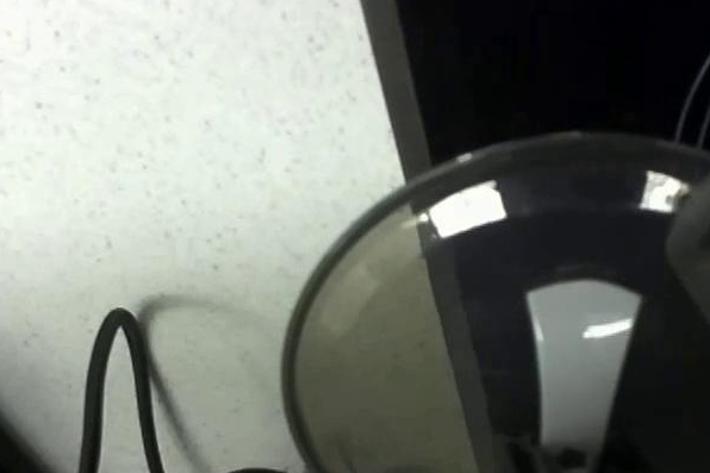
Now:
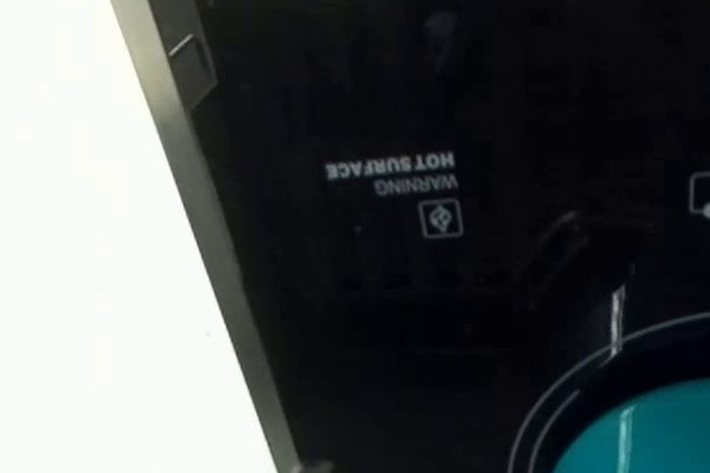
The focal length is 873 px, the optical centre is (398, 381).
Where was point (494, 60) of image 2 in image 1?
out of view
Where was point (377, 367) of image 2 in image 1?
[523, 18]
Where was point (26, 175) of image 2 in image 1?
out of view
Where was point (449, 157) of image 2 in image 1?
out of view
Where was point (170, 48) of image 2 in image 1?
out of view
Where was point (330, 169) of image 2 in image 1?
out of view
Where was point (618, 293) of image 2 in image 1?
out of view
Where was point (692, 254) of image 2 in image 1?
out of view
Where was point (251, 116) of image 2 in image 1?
out of view
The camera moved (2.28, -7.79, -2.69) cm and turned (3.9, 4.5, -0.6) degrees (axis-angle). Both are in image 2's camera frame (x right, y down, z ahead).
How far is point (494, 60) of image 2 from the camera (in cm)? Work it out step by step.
Match in image 1: out of view, so can't triangulate
Depth by eye ≈ 20.6 cm
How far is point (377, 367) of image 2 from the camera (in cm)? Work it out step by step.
Match in image 1: (523, 18)
Lens distortion: small
With the camera's turn undone = (523, 18) rotated by (-3.9, -4.5, 0.6) degrees = (455, 89)
Parallax in y = 89 − 367 = -278 px
Pixels from centre = 89 − 381 = -292 px
Depth = (focal length × move down − pixels from centre × move ahead) / parallax = (873 × (-7.79) − (-292) × (-2.69)) / (-278) = (-6800.67 − 785.48) / (-278) = -7586.15 / (-278) = 27.3 cm
